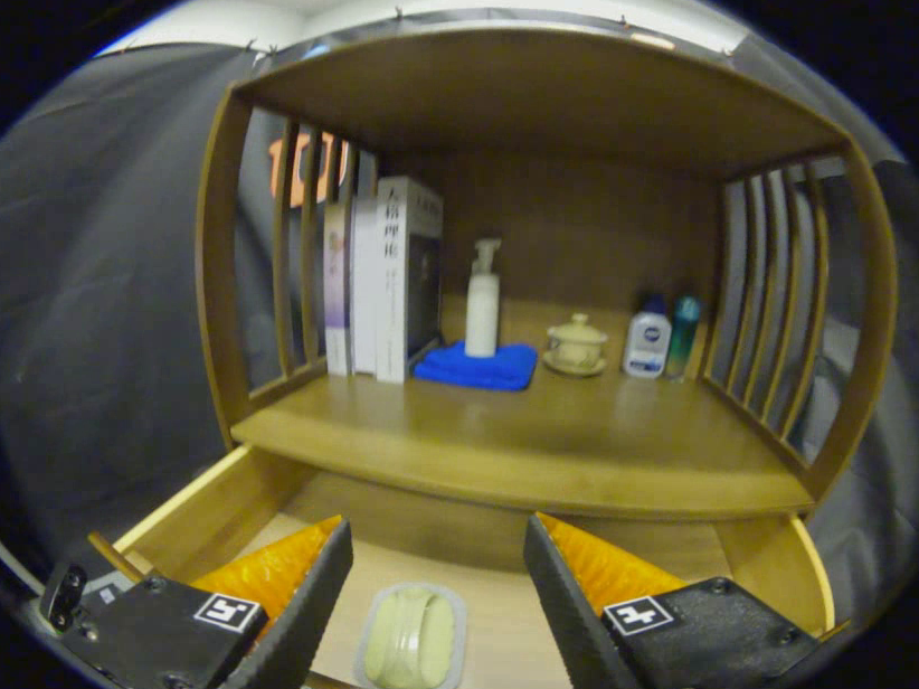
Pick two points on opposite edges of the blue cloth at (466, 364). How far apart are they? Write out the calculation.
Physical span ≈ 13.9 cm
Edge pixels: (420, 362), (534, 368)
Span in the image = √((534 − 420)² + (368 − 362)²) = 114 px
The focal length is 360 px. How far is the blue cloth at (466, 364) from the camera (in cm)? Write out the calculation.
Distance = focal length × physical span / span in the image = 360 × 13.9 / 114 = 43.9 cm
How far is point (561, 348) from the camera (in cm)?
45.2
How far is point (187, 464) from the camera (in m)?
1.037
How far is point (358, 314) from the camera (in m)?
0.411
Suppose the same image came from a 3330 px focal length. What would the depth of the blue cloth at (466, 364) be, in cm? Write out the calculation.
Distance = focal length × physical span / span in the image = 3330 × 13.9 / 114 = 406.0 cm
